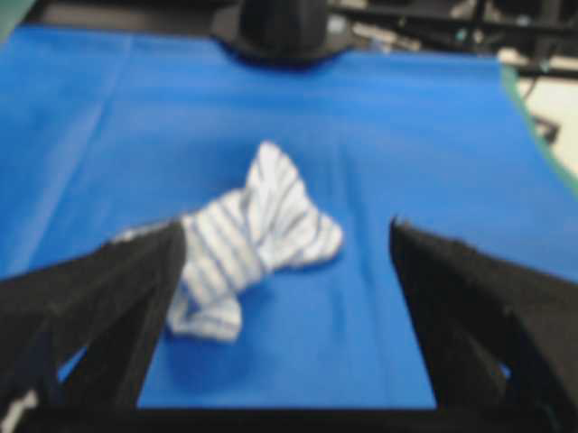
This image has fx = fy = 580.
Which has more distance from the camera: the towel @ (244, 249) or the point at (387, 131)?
the point at (387, 131)
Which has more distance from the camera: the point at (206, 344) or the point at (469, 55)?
the point at (469, 55)
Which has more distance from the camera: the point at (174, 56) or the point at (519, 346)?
the point at (174, 56)
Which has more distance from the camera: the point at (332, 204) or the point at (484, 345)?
the point at (332, 204)
